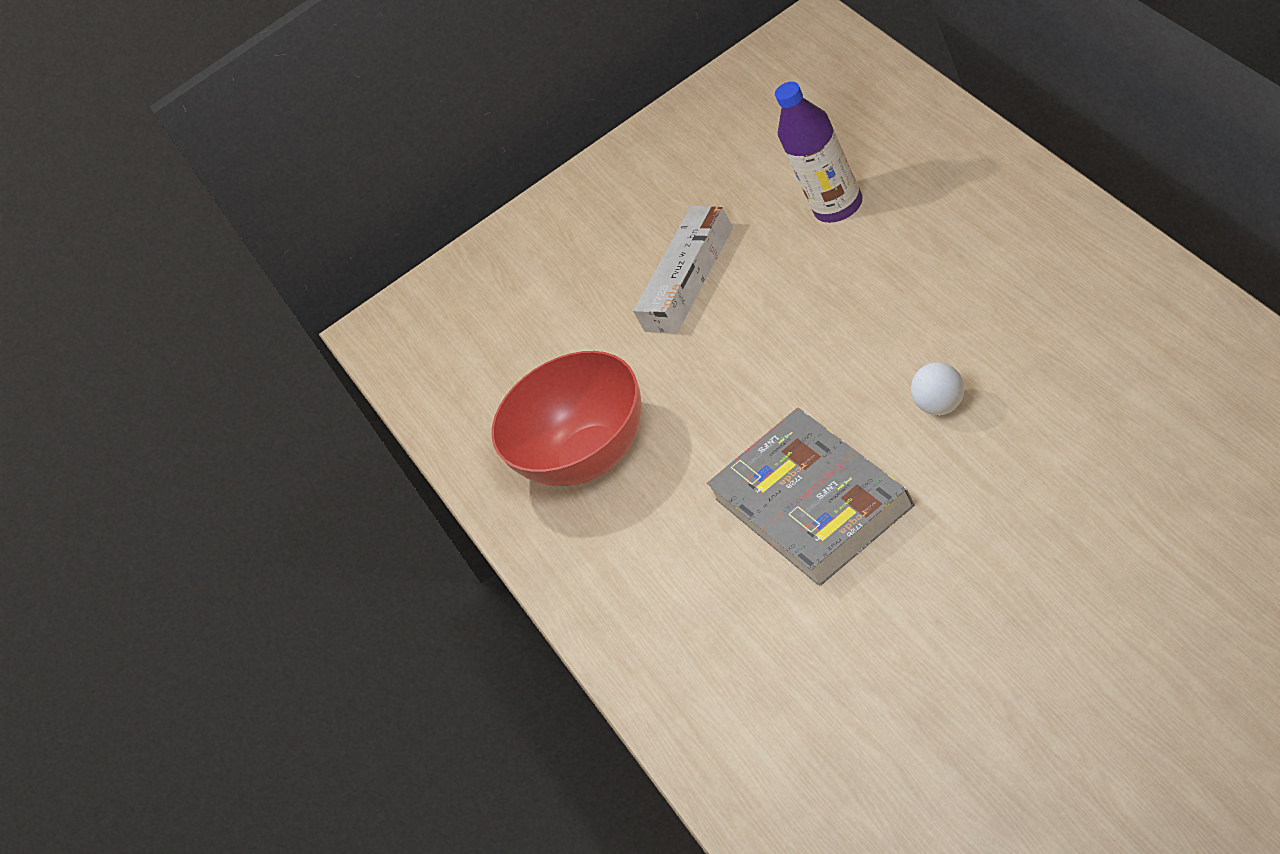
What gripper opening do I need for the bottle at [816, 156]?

0.06 meters

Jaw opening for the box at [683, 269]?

0.06 meters

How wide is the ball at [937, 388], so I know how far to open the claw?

0.05 meters

